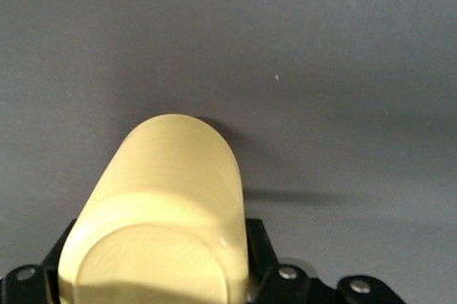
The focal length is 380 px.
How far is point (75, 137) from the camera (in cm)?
20.1
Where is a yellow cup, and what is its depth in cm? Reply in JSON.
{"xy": [154, 262], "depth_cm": 11.0}
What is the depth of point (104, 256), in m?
0.111
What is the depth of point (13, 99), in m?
0.201
